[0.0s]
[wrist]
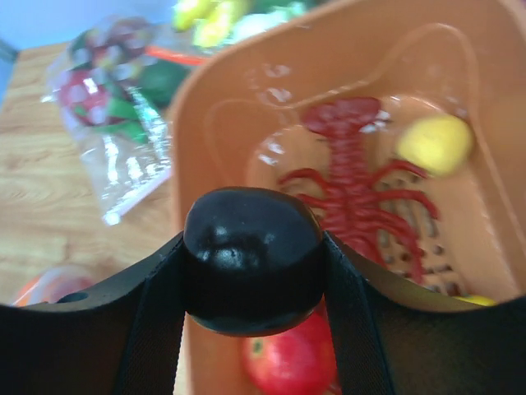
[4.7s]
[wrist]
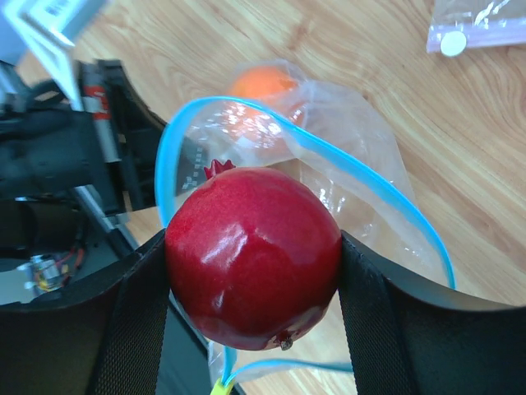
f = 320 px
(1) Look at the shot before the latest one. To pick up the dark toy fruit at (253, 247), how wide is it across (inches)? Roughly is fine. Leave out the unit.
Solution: 2
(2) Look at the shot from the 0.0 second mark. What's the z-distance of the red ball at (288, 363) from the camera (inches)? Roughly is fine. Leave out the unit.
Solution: 10
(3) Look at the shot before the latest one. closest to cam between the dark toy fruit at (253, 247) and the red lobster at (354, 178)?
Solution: dark toy fruit
